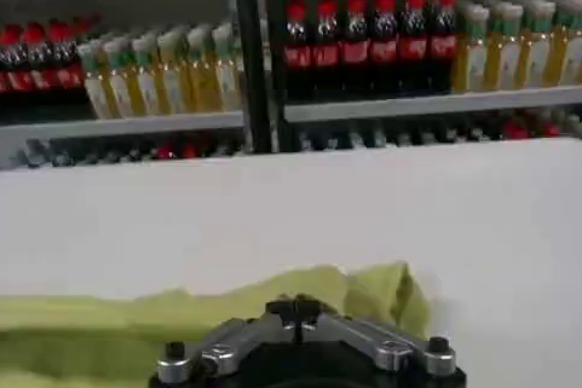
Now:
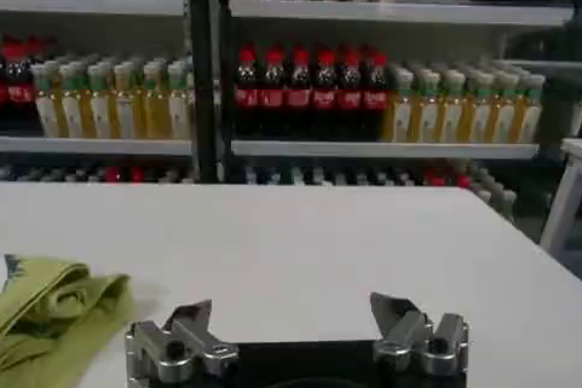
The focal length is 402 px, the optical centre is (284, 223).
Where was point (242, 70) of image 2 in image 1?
[292, 28]
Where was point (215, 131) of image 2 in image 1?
[267, 97]
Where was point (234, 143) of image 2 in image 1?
[287, 109]
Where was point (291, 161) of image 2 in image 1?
[349, 124]
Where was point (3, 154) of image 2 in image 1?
[61, 140]
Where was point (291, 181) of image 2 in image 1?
[350, 146]
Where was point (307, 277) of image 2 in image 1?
[397, 259]
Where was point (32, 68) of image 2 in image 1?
[78, 49]
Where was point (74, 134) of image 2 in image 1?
[124, 114]
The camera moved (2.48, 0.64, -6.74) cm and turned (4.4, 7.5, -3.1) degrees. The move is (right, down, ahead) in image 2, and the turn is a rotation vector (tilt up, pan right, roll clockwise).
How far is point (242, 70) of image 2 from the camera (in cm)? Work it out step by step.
Same point in image 1: (292, 28)
Lens distortion: small
Corrected for the turn = (292, 28) rotated by (-4.4, -7.5, 3.1) degrees = (249, 63)
Disparity in x = 249 - 242 = 7 px, too small to triangulate
Depth by eye: about 108.0 cm
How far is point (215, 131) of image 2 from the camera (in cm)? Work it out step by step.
Same point in image 1: (267, 97)
Lens distortion: small
Corrected for the turn = (267, 97) rotated by (-4.4, -7.5, 3.1) degrees = (221, 127)
Disparity in x = 221 - 215 = 6 px, too small to triangulate
Depth by eye: about 103.7 cm
